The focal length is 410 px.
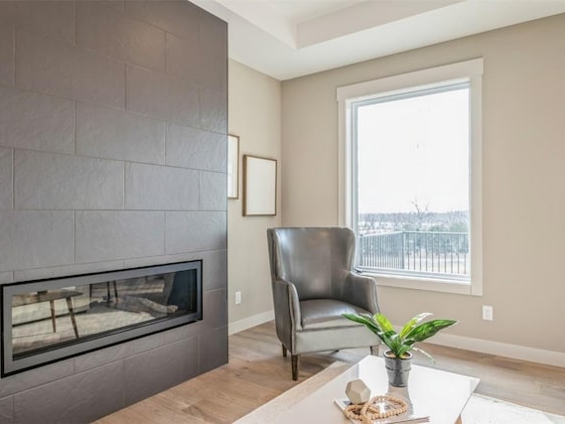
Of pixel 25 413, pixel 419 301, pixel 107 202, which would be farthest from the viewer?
pixel 419 301

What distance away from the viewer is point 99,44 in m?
2.27

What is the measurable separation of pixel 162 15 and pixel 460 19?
219 centimetres

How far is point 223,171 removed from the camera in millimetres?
3101

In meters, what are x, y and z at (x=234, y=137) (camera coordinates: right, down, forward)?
(-0.45, -0.71, 3.85)

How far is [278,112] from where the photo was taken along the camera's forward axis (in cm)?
451

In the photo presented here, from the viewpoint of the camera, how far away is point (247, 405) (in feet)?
7.86

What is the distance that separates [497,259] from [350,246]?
3.85ft

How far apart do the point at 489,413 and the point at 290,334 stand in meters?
1.24

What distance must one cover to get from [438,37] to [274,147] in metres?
1.89

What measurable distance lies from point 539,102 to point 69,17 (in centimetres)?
324

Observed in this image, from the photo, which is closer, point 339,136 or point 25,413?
point 25,413

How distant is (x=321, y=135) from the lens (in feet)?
14.0

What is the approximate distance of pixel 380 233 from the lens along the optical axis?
4.00 metres

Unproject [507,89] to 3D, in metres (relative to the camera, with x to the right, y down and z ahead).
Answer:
(1.79, -0.97, 3.25)

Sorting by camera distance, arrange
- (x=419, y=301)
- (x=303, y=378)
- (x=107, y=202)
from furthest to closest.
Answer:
(x=419, y=301)
(x=303, y=378)
(x=107, y=202)

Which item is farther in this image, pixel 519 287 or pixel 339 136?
pixel 339 136

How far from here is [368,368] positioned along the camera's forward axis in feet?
6.74

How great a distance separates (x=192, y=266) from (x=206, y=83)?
133cm

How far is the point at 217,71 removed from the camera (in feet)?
10.0

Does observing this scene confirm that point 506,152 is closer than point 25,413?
No

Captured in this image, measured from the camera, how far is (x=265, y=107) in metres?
4.31

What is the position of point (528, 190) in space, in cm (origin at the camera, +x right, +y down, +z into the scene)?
(190, -17, 316)
